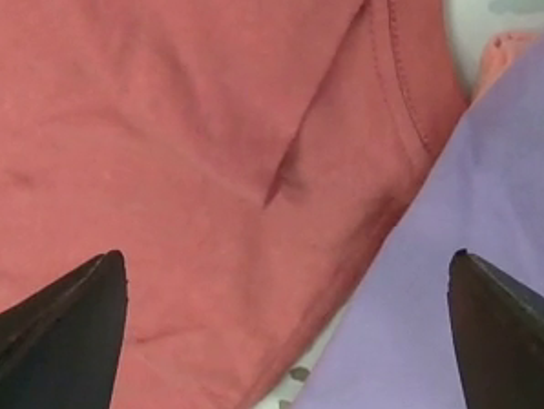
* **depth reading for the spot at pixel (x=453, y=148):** 22.1 cm
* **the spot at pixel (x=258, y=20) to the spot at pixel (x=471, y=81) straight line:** 7.7 cm
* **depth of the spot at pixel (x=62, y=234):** 30.3 cm
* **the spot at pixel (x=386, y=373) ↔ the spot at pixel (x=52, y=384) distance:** 16.6 cm
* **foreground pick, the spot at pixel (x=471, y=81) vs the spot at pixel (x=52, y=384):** The spot at pixel (x=52, y=384)
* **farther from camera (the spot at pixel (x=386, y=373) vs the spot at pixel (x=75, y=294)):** The spot at pixel (x=386, y=373)
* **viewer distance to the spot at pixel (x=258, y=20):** 25.0 cm
